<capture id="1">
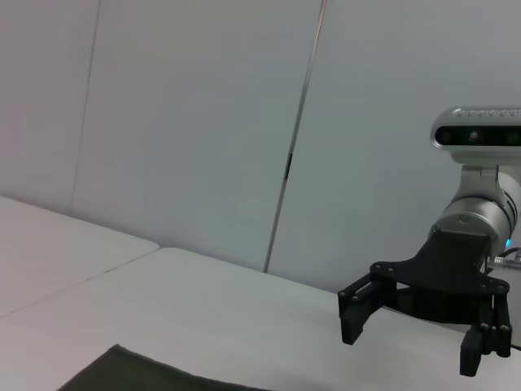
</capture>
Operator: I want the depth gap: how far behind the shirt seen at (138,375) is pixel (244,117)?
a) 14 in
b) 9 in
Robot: a
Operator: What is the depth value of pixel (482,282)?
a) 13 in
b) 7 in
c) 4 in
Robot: a
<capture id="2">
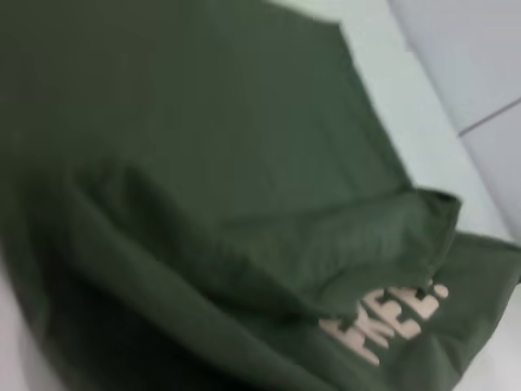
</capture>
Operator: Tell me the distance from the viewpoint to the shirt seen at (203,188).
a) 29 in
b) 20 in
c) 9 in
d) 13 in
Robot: d
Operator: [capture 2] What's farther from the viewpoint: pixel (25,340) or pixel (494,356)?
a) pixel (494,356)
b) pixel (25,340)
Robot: a
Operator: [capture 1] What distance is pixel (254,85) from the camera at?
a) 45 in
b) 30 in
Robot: b
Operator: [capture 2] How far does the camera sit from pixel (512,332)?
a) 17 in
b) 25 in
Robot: b
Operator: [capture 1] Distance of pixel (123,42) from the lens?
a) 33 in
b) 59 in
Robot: a
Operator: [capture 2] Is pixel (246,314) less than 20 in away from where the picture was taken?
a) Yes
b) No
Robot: a
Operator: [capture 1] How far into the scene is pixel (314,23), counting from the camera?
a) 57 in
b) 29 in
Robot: b
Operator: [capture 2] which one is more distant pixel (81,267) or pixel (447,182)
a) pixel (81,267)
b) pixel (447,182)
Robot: b
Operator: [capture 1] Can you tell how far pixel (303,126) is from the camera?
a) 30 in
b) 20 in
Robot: a
